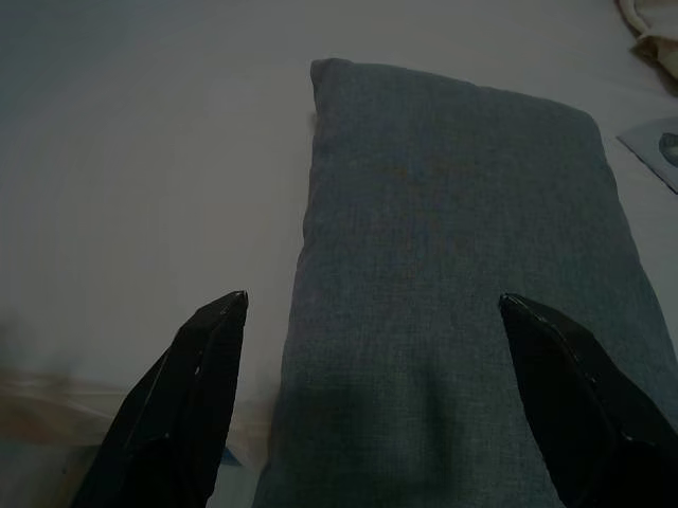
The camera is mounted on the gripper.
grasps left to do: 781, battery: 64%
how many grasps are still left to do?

781 grasps

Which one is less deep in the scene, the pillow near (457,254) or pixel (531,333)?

Pixel (531,333) sits closer.

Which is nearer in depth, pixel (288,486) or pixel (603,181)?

Pixel (288,486) is closer.

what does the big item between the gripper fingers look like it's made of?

it looks like woven fabric.

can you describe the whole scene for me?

it's a dim view looking down at a large, soft-looking dark grey-blue cloth item lying on a pale surface. two black gripper fingers reach in from the bottom, one on each side. a bit of beige material and a flat light piece show at the right edge.

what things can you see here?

there's a big dark greyish fabric item on a pale surface, two black gripper fingers, some beige material and a flat light piece with a dark mark near the right edge.

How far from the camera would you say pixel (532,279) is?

I'd estimate 10.2 inches.

